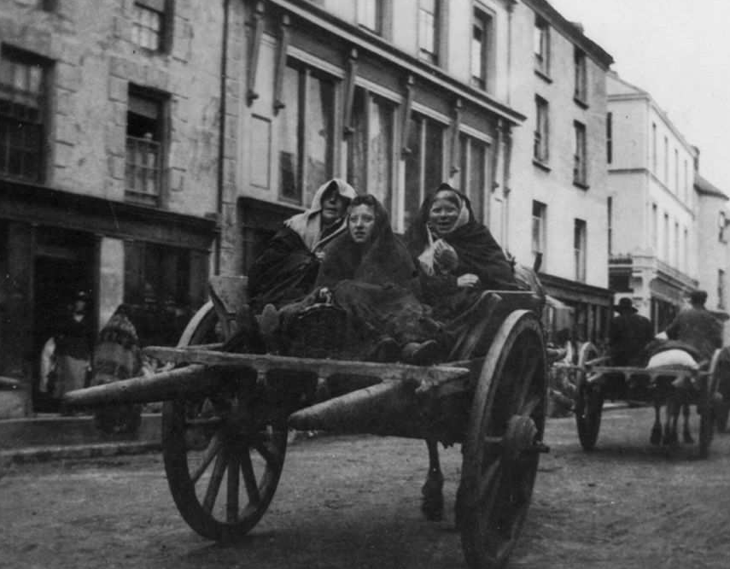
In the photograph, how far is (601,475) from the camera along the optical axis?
7.97 metres

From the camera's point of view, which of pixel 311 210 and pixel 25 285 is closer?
pixel 311 210

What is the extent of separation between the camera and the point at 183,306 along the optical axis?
13.0 m

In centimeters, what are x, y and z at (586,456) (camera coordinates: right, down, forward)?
(229, 178, 942)

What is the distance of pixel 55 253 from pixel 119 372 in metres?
2.02

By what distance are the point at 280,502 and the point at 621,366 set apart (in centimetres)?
514

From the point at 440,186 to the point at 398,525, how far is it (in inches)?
80.4

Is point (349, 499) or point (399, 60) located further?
point (399, 60)

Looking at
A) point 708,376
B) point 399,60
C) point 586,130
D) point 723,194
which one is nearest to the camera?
point 723,194

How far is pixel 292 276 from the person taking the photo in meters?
4.84

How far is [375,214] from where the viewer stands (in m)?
4.63

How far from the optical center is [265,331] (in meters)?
4.16

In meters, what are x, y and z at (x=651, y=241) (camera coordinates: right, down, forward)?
(3.28, -0.49, 10.46)

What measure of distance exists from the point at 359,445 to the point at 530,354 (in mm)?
5286

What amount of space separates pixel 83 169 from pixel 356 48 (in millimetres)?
5839

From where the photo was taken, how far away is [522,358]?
184 inches

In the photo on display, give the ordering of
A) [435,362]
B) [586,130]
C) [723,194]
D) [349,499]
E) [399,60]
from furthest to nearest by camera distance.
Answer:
[399,60] → [586,130] → [349,499] → [723,194] → [435,362]

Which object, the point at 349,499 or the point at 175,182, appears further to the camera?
the point at 175,182

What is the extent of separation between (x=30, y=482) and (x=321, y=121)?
9647 mm

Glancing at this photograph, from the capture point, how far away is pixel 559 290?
448 inches

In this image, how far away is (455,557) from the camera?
4.64 metres

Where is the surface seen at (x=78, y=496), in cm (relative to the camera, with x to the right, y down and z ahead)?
(-204, 151, 648)

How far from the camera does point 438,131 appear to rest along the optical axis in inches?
625
